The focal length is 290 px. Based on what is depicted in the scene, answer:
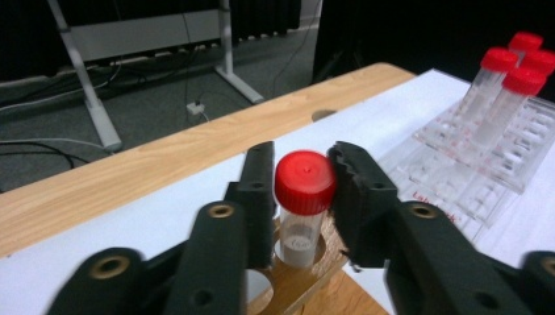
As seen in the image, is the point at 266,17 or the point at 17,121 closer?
the point at 17,121

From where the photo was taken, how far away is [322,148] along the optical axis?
31.8cm

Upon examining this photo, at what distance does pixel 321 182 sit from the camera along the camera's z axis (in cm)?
8.0

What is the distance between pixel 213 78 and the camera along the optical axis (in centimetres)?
175.4

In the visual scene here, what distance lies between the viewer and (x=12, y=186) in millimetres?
1033

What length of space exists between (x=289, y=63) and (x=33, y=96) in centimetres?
148.3

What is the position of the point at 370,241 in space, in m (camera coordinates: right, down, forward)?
(0.024, 0.022, 0.073)

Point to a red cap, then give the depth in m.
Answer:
[304, 182], 0.079 m

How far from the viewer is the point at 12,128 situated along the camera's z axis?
1.284 m

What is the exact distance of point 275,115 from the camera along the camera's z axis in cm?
39.6

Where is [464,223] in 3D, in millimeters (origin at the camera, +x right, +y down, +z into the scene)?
(148, 52, 224)

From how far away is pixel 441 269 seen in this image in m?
0.050

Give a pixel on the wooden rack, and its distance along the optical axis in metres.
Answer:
[305,280], 0.111 metres

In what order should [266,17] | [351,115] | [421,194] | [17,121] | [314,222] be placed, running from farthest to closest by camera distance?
[266,17] > [17,121] > [351,115] > [421,194] > [314,222]

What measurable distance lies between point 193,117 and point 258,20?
3.843 ft

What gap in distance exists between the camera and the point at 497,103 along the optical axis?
7.82 inches

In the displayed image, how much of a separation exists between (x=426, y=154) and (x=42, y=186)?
0.372 m

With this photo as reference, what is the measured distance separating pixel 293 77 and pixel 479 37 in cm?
109.1

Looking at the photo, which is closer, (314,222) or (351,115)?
(314,222)
